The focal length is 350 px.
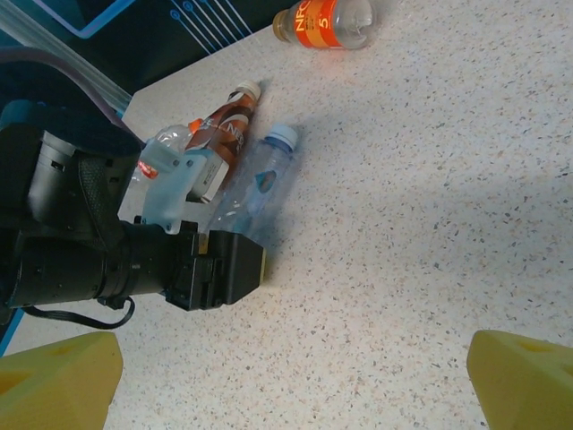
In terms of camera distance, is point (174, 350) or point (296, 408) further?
point (174, 350)

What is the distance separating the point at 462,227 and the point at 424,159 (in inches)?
2.86

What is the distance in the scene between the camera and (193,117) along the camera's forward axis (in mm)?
587

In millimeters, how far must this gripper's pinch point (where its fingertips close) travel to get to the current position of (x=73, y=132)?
170

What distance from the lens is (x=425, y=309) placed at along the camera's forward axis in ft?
0.802

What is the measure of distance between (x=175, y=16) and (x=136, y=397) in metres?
0.610

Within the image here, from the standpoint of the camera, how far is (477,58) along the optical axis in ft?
1.025

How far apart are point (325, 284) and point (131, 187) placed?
1.452 feet

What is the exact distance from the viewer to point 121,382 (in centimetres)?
39.4

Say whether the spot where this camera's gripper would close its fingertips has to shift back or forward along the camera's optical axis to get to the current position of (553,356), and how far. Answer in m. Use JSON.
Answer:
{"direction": "back", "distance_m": 0.020}

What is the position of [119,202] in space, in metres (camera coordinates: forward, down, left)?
(0.215, -0.010, 0.104)

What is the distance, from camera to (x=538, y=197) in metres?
0.234

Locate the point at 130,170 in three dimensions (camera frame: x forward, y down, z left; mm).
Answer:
(209, -29, 94)

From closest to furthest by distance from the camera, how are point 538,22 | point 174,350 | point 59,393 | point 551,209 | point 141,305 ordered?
point 59,393 < point 551,209 < point 538,22 < point 174,350 < point 141,305

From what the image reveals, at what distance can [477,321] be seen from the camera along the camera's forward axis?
0.223 metres

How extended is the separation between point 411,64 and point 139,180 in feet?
1.505

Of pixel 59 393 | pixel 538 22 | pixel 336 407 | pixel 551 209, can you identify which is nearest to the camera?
pixel 59 393

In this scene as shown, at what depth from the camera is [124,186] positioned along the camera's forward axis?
0.212 meters

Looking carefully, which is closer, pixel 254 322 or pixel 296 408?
pixel 296 408

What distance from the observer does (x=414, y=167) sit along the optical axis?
0.300m

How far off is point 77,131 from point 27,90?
0.721 m

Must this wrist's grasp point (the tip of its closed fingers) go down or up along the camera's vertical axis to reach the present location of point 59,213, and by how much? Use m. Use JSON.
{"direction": "up", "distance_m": 0.037}

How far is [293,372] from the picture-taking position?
0.280m

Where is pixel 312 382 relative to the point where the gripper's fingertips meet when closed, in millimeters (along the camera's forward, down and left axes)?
(174, 91, -17)

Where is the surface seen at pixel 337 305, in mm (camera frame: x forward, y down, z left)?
(284, 71, -40)

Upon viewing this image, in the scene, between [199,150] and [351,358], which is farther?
[199,150]

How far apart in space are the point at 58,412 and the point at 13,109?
0.573 feet
